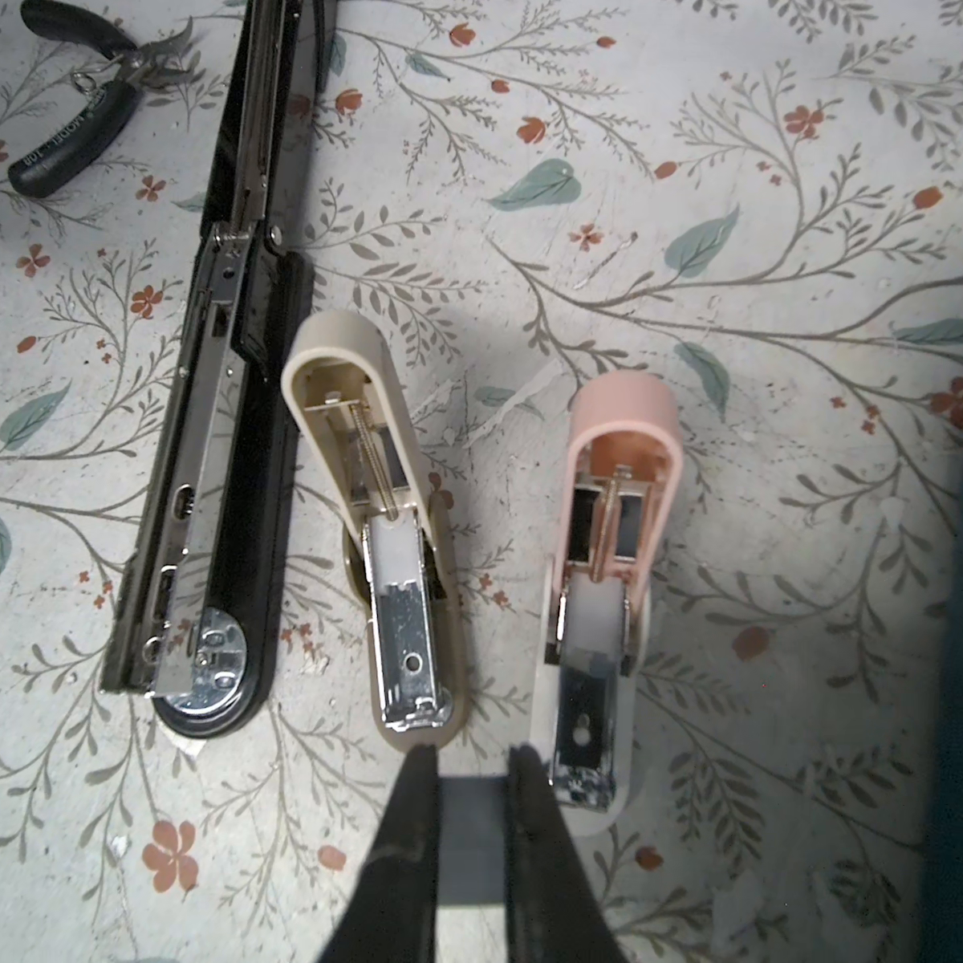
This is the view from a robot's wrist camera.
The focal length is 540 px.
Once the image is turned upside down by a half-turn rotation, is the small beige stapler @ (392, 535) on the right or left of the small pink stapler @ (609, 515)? right
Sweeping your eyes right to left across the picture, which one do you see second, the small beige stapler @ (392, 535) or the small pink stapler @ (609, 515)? the small beige stapler
